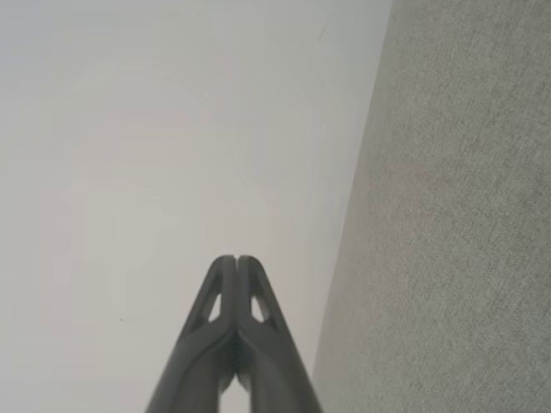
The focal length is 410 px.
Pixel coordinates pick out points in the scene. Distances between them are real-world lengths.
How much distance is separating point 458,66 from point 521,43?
0.047 m

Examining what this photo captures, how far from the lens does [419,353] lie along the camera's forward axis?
26.5 cm

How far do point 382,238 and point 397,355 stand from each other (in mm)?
85

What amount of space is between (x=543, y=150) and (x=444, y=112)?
0.250ft

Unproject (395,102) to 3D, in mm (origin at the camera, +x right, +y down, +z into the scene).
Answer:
(88, -76, 312)

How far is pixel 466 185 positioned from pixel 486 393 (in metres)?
0.099

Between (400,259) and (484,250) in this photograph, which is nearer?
(484,250)

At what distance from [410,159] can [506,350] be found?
0.130 meters

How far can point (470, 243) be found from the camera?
0.214 m

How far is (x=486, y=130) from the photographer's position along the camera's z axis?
0.664ft

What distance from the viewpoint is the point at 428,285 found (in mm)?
253

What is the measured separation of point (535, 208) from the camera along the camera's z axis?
0.173m

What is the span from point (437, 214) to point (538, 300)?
0.080m

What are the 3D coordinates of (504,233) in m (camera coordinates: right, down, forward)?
(0.099, 0.012, 0.190)

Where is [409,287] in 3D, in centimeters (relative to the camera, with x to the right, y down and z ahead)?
(8.6, 5.3, 27.8)

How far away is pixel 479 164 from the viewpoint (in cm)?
20.7

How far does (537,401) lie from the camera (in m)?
0.175

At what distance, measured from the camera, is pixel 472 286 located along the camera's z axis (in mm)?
212

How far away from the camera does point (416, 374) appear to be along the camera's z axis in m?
0.267
